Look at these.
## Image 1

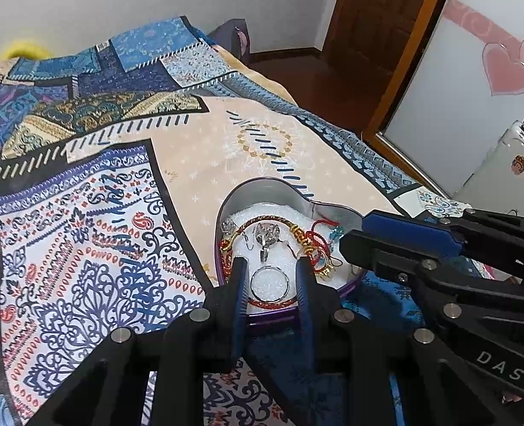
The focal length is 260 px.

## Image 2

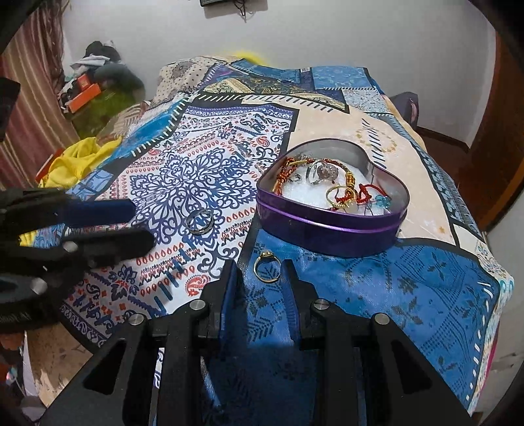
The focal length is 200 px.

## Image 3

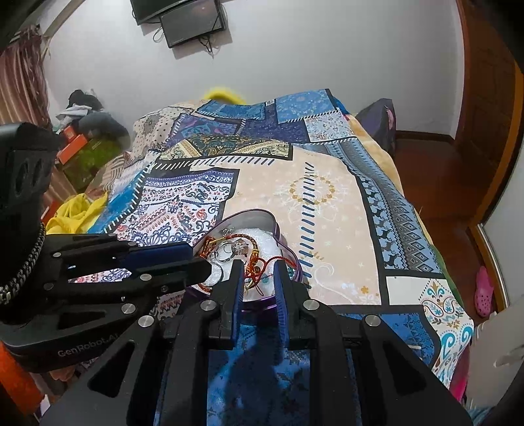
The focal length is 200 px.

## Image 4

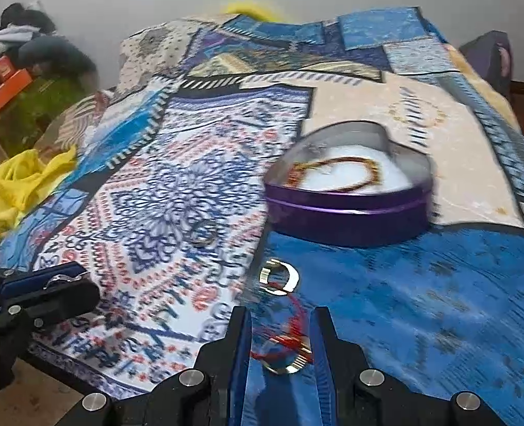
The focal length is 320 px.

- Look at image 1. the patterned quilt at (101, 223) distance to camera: 17.3 cm
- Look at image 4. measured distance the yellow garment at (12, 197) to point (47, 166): 10.6 cm
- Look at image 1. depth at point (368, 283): 16.4 cm
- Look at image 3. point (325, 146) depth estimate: 44.0 cm
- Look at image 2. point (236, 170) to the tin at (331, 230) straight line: 11.4 cm
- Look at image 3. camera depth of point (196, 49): 96.0 cm
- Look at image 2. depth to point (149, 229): 14.4 cm
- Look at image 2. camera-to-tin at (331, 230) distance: 10.5 cm
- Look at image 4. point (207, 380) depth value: 7.4 cm
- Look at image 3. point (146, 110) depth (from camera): 129.0 cm
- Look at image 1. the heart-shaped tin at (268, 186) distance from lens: 18.2 cm
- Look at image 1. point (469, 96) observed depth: 70.5 cm
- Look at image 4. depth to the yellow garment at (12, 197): 53.2 cm
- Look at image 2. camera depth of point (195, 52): 103.3 cm
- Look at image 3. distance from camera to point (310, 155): 30.1 cm
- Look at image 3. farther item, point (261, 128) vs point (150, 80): point (150, 80)
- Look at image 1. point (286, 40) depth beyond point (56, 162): 145.7 cm
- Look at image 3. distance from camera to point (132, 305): 7.3 cm
